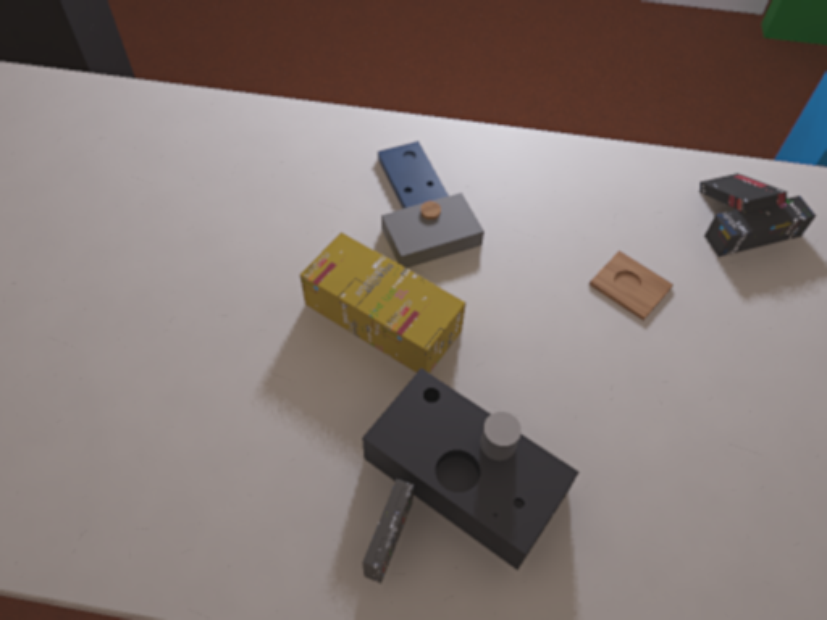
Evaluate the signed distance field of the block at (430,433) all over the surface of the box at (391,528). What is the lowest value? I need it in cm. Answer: 0.8 centimeters
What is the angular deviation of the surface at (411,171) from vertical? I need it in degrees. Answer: 90 degrees
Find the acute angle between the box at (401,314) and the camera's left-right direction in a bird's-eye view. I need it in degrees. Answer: 35 degrees
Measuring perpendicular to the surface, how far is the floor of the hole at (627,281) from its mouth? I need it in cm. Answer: 0.4 centimeters
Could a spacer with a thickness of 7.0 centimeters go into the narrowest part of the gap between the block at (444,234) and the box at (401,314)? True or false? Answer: False
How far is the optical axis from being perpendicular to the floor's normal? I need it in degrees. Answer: 56 degrees
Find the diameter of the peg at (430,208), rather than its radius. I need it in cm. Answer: 2.8 centimeters
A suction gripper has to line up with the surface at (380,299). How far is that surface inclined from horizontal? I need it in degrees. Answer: 0 degrees
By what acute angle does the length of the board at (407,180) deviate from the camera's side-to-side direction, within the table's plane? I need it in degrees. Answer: 69 degrees
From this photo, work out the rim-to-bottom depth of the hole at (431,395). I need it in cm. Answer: 2.8 centimeters
